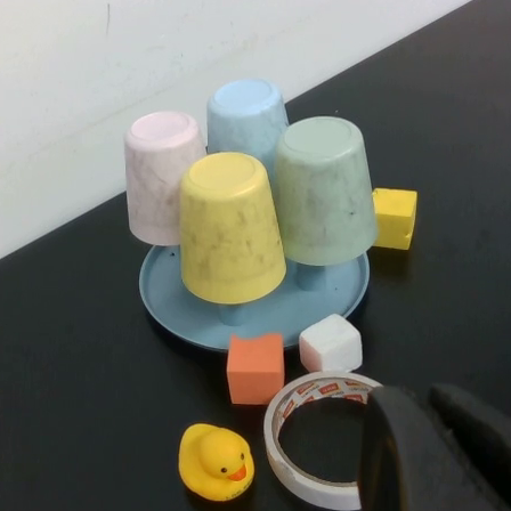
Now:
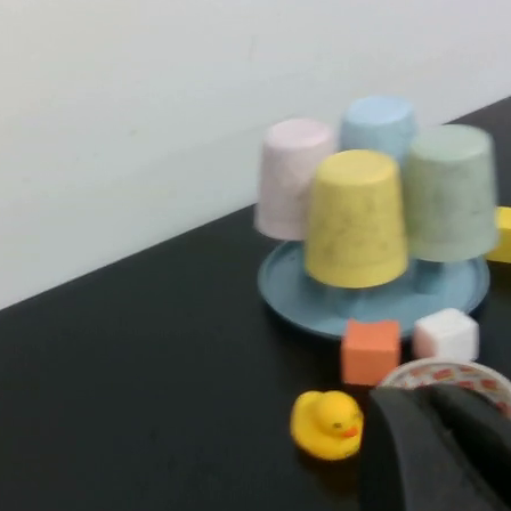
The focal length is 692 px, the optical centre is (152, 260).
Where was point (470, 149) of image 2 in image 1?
[340, 149]
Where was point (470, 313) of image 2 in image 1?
[352, 310]
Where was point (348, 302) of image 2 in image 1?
[231, 310]
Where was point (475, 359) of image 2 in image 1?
[360, 368]
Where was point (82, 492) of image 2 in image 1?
out of view
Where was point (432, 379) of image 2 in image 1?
[320, 394]
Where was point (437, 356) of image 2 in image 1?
[322, 370]
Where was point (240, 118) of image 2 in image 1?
[103, 103]
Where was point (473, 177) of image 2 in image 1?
[346, 176]
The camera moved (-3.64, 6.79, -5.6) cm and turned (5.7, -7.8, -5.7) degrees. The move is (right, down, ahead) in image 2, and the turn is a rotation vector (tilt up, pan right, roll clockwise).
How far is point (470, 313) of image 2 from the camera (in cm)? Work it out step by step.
In image 1: (352, 310)
Lens distortion: small
Without the rotation = (352, 310) rotated by (-5.7, 7.8, 5.7) degrees = (453, 410)
Shift in y = 410 - 313 = 97 px
Pixels from centre = 410 - 260 = 150 px
Depth = (focal length * move down - pixels from centre * move ahead) / shift = (692 * 6.79 - 150 * (-5.6)) / 97 = (4698.68 - (-840)) / 97 = 5538.68 / 97 = 57.1 cm
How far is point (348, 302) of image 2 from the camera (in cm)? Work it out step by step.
In image 1: (231, 310)
Lens distortion: small
Without the rotation = (231, 310) rotated by (-5.7, 7.8, 5.7) degrees = (321, 395)
Shift in y = 395 - 302 = 93 px
Pixels from centre = 395 - 260 = 135 px
Depth = (focal length * move down - pixels from centre * move ahead) / shift = (692 * 6.79 - 135 * (-5.6)) / 93 = (4698.68 - (-756)) / 93 = 5454.68 / 93 = 58.7 cm
